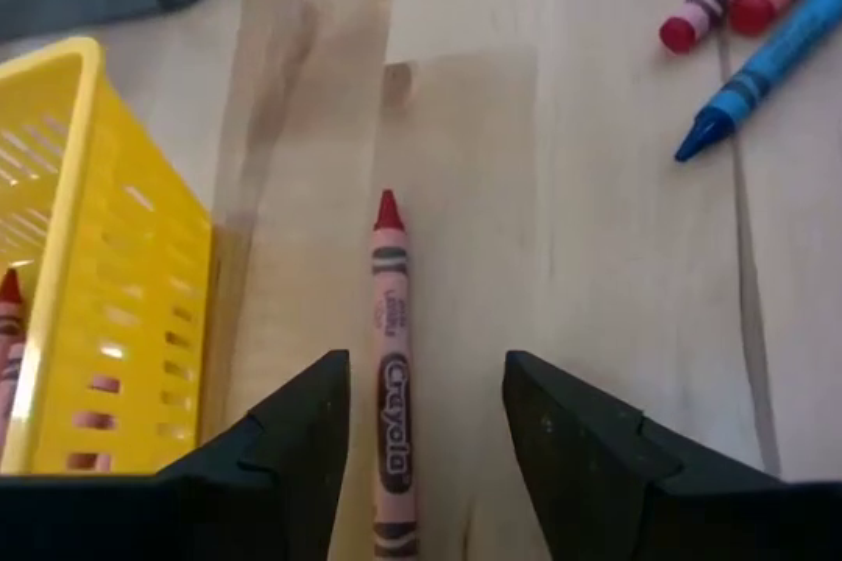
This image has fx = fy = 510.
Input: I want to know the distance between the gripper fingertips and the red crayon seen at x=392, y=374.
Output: 0.4in
